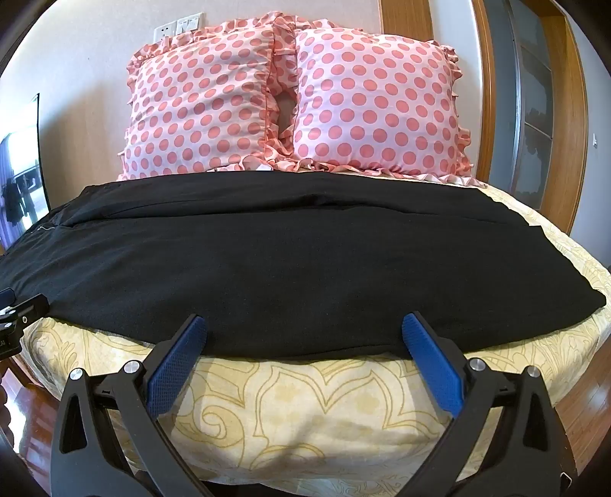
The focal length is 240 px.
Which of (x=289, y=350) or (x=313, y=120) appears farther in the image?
(x=313, y=120)

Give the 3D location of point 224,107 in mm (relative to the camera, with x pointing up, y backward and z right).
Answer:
(320, -437, -183)

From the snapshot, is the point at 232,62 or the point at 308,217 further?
the point at 232,62

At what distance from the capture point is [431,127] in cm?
39.5

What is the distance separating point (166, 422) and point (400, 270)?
16.0cm

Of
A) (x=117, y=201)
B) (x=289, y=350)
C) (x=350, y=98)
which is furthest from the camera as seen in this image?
(x=350, y=98)

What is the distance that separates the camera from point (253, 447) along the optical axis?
0.213 feet

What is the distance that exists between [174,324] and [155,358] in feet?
0.160

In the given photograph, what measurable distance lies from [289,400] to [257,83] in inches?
22.49

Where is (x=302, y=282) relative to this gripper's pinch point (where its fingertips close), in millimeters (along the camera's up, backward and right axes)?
(16, -16, -3)

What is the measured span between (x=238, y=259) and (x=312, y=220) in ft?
0.263

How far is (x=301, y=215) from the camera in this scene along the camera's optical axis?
0.734 feet

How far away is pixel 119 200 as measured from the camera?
10.55 inches

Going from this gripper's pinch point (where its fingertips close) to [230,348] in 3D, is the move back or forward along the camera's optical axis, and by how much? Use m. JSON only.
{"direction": "back", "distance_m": 0.025}

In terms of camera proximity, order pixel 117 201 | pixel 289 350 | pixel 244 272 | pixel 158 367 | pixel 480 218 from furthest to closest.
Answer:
1. pixel 117 201
2. pixel 480 218
3. pixel 244 272
4. pixel 289 350
5. pixel 158 367

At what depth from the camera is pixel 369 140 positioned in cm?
42.0

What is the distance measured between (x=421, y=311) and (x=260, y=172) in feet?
1.164

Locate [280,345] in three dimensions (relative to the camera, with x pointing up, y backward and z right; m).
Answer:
(-0.046, -0.105, -0.012)

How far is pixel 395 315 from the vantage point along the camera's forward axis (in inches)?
4.68

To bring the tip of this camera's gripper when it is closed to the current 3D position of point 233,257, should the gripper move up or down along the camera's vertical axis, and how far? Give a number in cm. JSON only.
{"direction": "up", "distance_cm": 3.1}

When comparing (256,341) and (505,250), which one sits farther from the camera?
(505,250)

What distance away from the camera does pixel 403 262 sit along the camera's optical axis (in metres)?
0.157

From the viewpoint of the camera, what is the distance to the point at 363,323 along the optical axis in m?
0.116

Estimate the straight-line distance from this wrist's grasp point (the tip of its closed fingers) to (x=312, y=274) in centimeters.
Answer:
3.0

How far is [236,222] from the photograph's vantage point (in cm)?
21.9

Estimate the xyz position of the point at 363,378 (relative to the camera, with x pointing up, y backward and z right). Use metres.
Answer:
(-0.058, -0.092, 0.026)

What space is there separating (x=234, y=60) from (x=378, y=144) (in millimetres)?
395
